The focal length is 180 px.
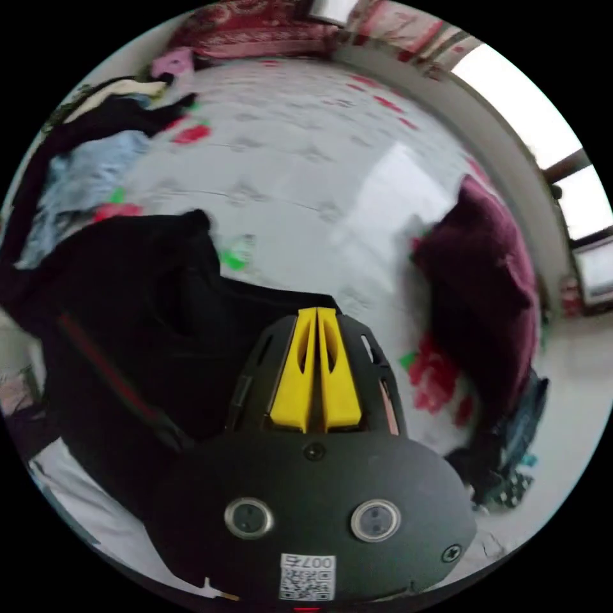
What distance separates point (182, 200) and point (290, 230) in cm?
18.0

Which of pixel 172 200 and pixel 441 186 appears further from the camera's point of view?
pixel 441 186

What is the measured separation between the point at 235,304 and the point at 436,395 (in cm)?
36.8

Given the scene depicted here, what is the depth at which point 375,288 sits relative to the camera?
249mm

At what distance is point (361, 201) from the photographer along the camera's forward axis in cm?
26.6

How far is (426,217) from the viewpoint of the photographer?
0.993 feet

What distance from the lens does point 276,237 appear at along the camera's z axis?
8.91 inches

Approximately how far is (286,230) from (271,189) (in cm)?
8.0

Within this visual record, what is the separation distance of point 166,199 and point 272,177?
0.18m

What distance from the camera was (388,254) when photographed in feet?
0.86

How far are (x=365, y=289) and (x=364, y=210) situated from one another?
14.2cm

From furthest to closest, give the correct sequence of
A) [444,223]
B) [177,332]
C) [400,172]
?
[400,172] → [444,223] → [177,332]

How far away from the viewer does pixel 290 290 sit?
0.22 m

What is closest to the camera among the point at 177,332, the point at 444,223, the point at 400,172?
the point at 177,332

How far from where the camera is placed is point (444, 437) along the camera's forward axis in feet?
0.86

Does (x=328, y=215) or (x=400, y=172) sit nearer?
(x=328, y=215)

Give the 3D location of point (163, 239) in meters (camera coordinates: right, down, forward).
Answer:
(-0.182, -0.094, 0.173)

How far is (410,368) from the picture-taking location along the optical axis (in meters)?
0.25

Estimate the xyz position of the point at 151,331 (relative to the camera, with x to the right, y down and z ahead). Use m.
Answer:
(-0.186, 0.021, 0.167)

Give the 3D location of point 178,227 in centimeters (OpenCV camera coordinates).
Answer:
(-16.2, -10.8, 17.8)

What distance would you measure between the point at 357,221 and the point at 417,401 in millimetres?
314

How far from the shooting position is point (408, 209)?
0.956 feet

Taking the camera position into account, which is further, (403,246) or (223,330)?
(403,246)
